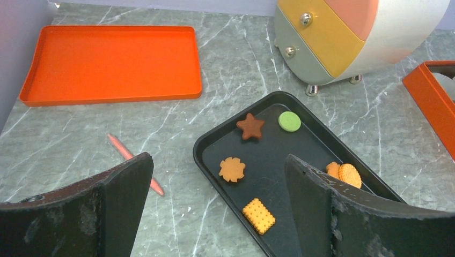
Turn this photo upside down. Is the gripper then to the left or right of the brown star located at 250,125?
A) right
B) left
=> A)
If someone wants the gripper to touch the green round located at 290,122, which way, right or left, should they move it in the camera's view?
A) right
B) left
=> A)
